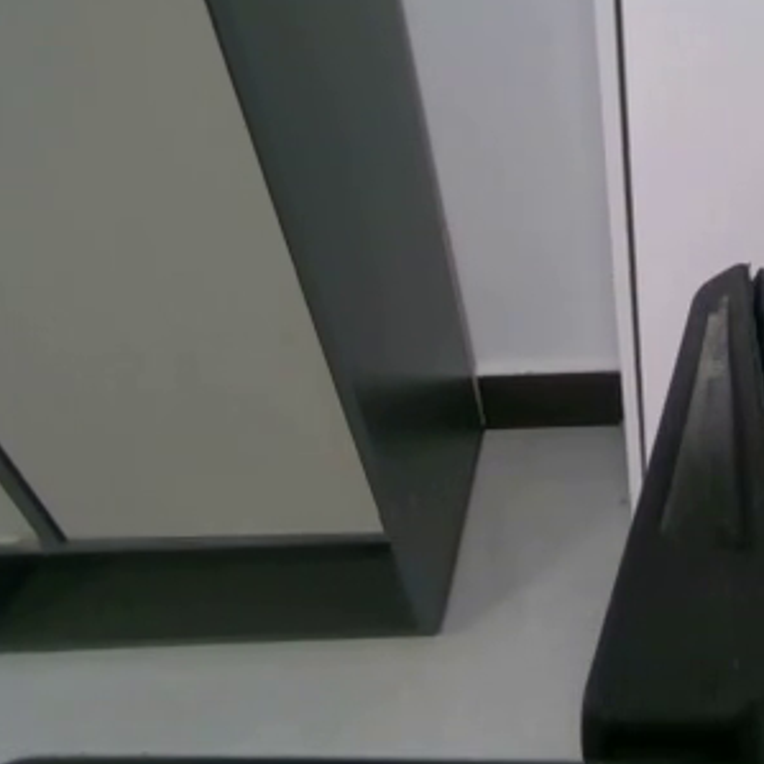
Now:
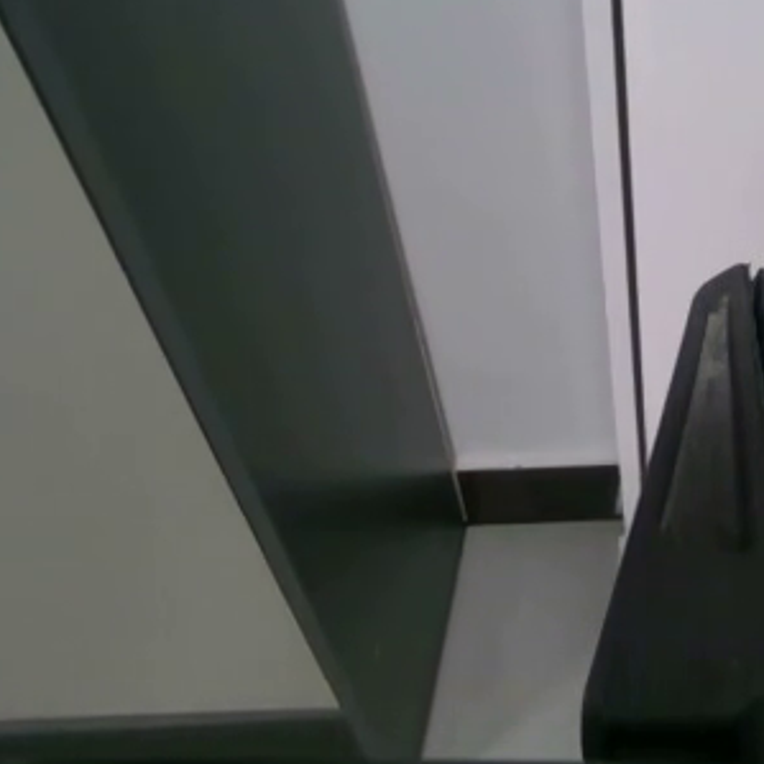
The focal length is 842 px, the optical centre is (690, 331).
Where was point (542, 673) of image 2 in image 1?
[551, 545]
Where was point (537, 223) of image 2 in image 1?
[549, 150]
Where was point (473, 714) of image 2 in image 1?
[488, 579]
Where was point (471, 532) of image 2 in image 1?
[488, 436]
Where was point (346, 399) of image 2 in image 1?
[391, 282]
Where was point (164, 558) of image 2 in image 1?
[253, 386]
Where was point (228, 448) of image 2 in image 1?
[310, 286]
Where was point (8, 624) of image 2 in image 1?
[125, 447]
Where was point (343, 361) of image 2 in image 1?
[389, 249]
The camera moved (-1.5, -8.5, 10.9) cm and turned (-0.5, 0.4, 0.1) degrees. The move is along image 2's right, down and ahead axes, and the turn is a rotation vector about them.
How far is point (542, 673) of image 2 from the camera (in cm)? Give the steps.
Match in image 1: (551, 545)
Lens distortion: small
Without the rotation = (551, 545) rotated by (0.5, -0.4, -0.1) degrees = (546, 538)
Disparity in y = 538 - 673 = -135 px
Pixels from centre = 538 - 331 = 207 px
Depth = (focal length · move down - pixels from centre · move ahead) / disparity = (842 · (-8.5) - 207 · 10.9) / (-135) = (-7157 - 2256.3) / (-135) = -9413.3 / (-135) = 69.7 cm
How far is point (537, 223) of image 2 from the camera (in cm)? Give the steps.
Match in image 1: (549, 150)
Lens distortion: small
Without the rotation = (549, 150) rotated by (0.5, -0.4, -0.1) degrees = (542, 142)
Disparity in y = 142 - 223 = -81 px
Pixels from centre = 142 - 331 = -189 px
Depth = (focal length · move down - pixels from centre · move ahead) / disparity = (842 · (-8.5) - (-189) · 10.9) / (-81) = (-7157 - (-2060.1)) / (-81) = -5096.9 / (-81) = 62.9 cm
